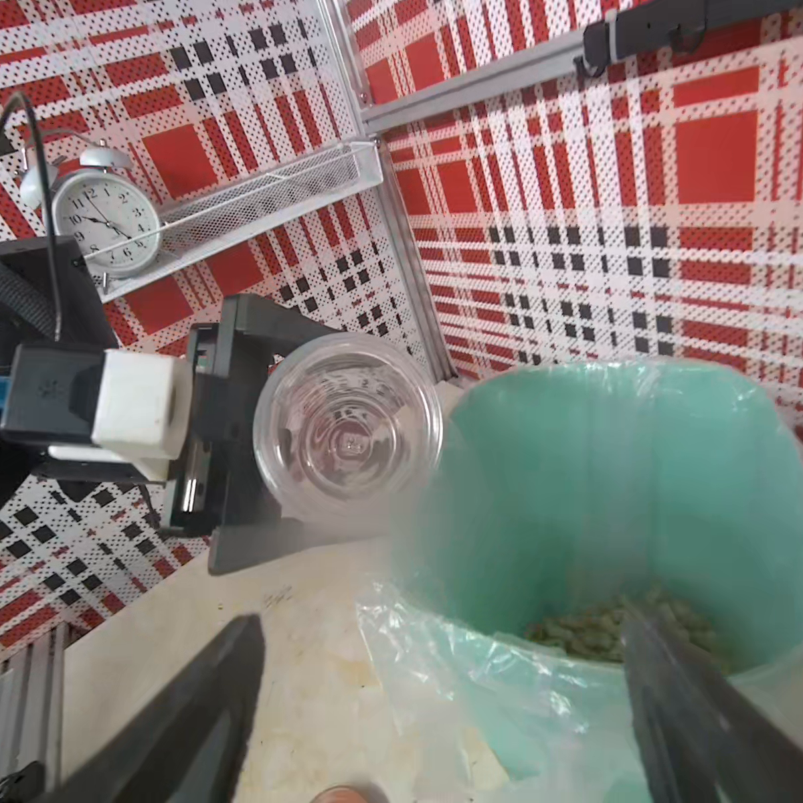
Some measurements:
lateral correction for the teal bin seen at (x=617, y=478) - Right
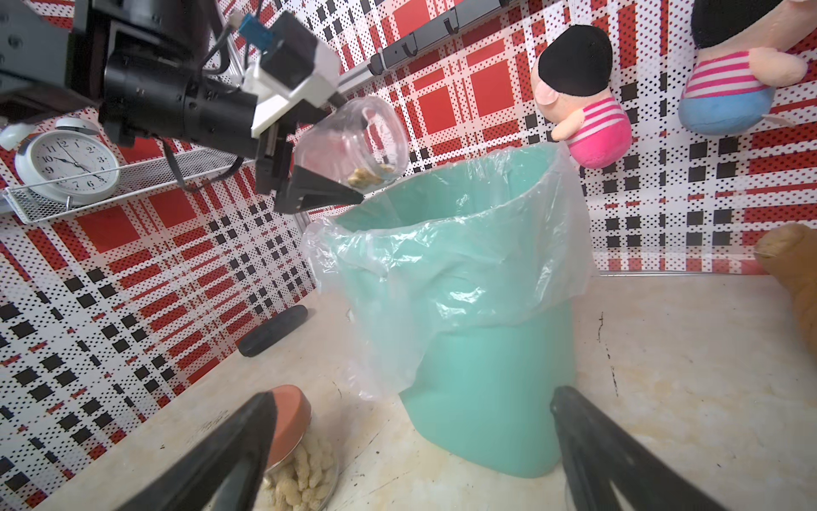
lateral correction for the brown lid - Left
